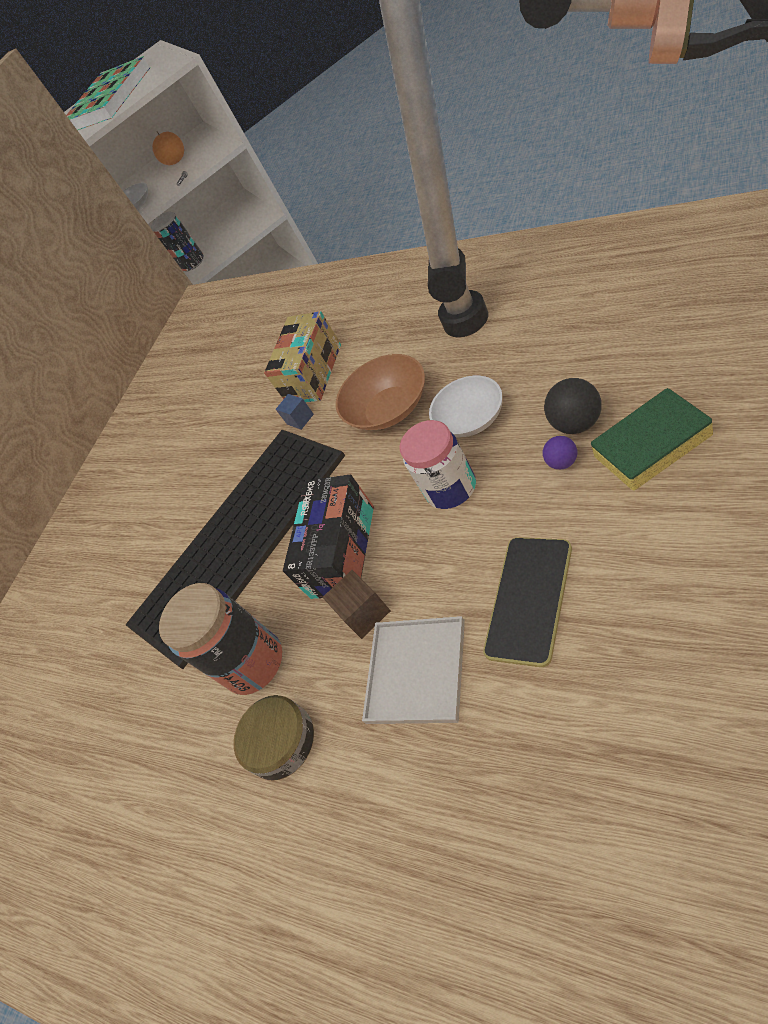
Estimate the true distance between the block located at (356, 604) and the jar located at (437, 464). Report lengths in mm. Answer: They're about 184 mm apart.
What is the distance between pixel (438, 431) and the phone located at (528, 602), measured point to point, in mm? Answer: Approximately 220 mm.
How far from the camera would you say the phone located at (528, 602) is, in mm? Answer: The phone located at (528, 602) sits about 769 mm away.
Report the depth difference of pixel (318, 202) with respect to the block located at (356, 604). Report lengths in mm. Answer: 2019 mm.
